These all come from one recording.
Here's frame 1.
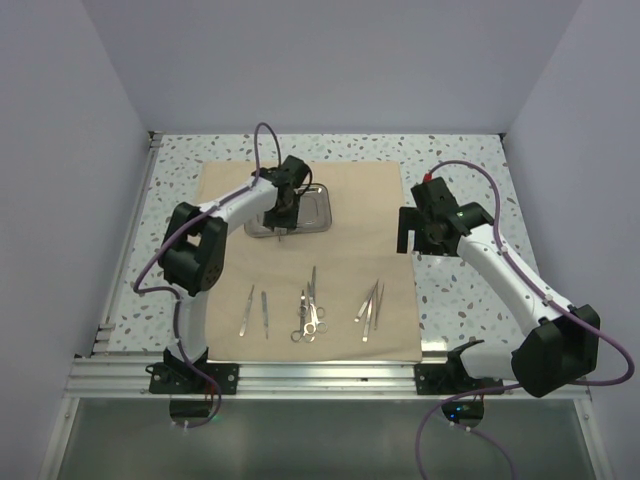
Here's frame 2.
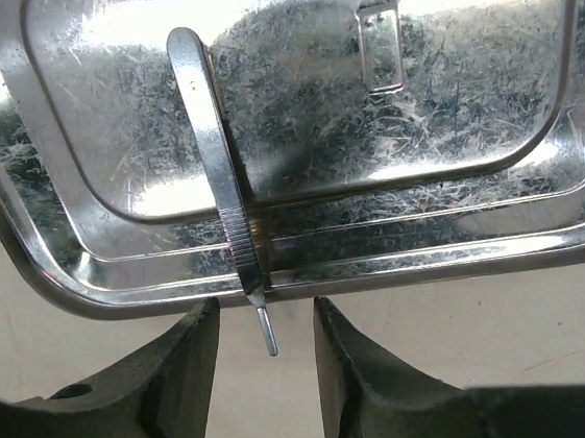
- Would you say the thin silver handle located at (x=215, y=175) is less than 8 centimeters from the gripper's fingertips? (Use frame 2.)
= yep
